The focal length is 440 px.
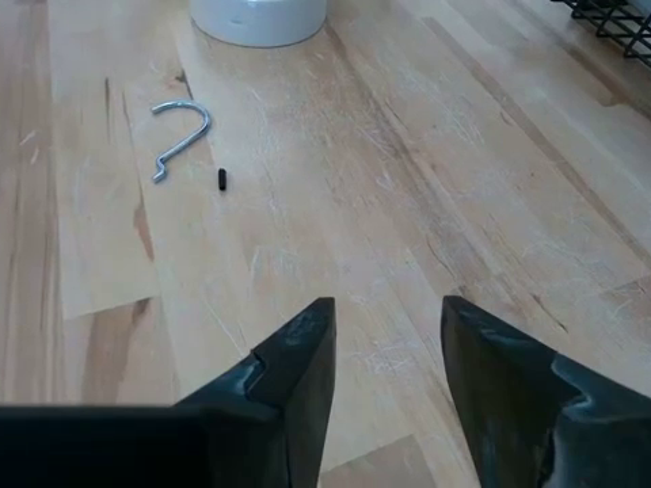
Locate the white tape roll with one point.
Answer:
[257,16]

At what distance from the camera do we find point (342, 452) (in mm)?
183

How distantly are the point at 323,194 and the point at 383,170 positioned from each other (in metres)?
0.045

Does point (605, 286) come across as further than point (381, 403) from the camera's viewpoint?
Yes

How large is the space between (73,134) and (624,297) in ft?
1.123

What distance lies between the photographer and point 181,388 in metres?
0.194

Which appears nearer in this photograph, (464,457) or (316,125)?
(464,457)

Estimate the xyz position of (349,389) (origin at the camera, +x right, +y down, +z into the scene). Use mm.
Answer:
(11, 66, 198)

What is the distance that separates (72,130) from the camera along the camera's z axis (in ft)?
0.933

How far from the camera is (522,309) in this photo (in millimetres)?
228

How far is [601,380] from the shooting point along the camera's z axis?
0.062m

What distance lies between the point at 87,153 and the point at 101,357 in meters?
0.135

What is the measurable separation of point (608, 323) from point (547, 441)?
0.204 meters

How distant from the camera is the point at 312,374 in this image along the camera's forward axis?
73mm

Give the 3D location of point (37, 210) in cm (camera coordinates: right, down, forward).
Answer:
(-15.6, -1.8, 24.6)

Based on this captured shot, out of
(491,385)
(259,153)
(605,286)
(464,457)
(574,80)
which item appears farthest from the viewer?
(574,80)

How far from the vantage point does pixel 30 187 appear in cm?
25.5

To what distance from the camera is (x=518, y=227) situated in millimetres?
261

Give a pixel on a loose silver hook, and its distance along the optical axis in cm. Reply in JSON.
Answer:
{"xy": [205, 125], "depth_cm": 29.3}
